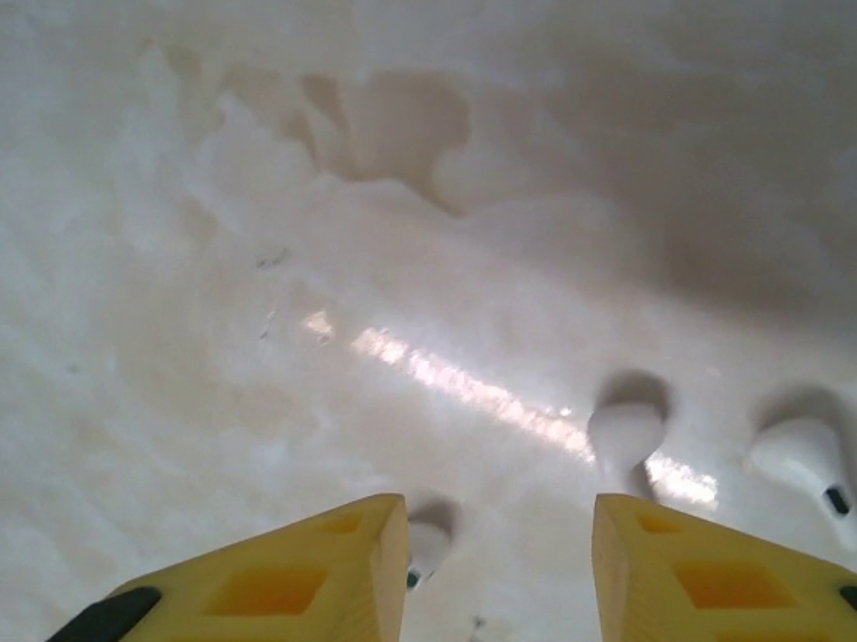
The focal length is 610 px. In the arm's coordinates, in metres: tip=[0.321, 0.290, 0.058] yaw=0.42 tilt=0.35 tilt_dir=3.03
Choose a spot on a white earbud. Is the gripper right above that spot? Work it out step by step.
White earbud: at (626, 433)
Where the gripper would land: (564, 393)
Offset right in the picture ≈ 0.014 m
Offset up in the picture ≈ -0.007 m
Picture right, in the arm's axes = (cos(yaw), sin(yaw)) = (cos(0.42), sin(0.42)) = (0.913, 0.408)
Picture up, in the arm's axes = (-sin(yaw), cos(yaw)) = (-0.408, 0.913)
Move = offset right * picture right + offset up * picture up = 0.014 * (0.913, 0.408) + (-0.007) * (-0.408, 0.913) = (0.016, -0.001) m
Goal = tip + move = (0.321, 0.290) + (0.016, -0.001) = (0.337, 0.289) m
Length of the move = sqrt(0.016^2 + (-0.001)^2) = 0.016 m
Lined up (within 0.02 m)? 0.016 < 0.02, so yes
